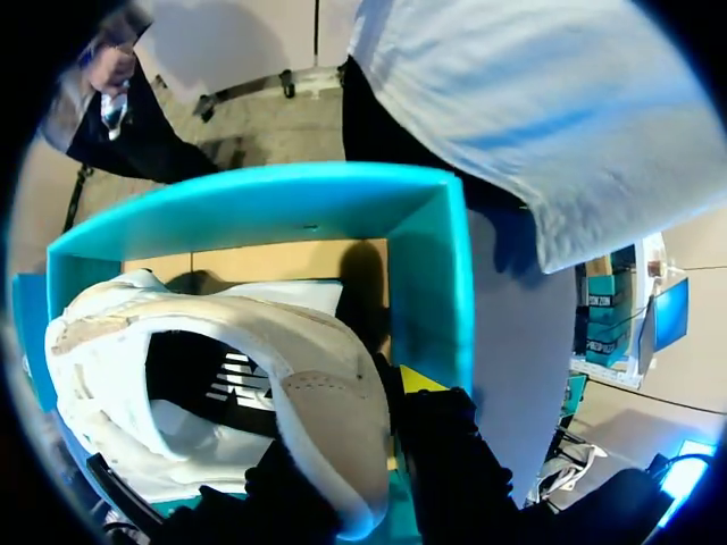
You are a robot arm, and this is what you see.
depth diff point (243, 99) - point (474, 269): 26.1 inches
depth diff point (512, 447) - point (406, 179): 6.8 inches
depth diff point (307, 147) - point (364, 268): 30.2 inches
point (359, 254) distance from lens: 9.0 inches
point (359, 254) → point (406, 179) length: 5.3 inches
point (243, 99) → point (364, 268) length: 57.9 inches
